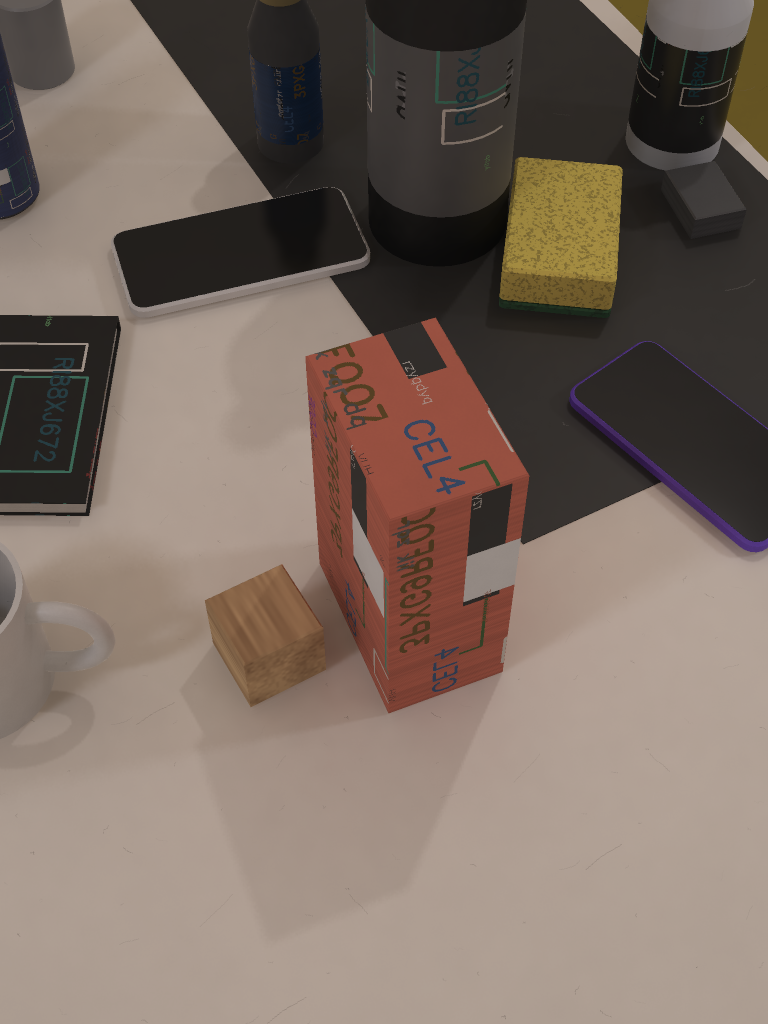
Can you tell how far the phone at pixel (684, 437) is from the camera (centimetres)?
Approximately 76.7 cm.
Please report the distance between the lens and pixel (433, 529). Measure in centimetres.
Approximately 56.3 cm.
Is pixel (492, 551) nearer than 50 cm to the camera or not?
No.
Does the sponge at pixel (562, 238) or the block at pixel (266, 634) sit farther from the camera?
The sponge.
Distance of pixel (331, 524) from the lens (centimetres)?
Approximately 66.2 cm.
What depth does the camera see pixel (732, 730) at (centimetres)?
Approximately 67.0 cm.
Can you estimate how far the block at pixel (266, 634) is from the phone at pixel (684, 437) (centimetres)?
Approximately 26.8 cm.
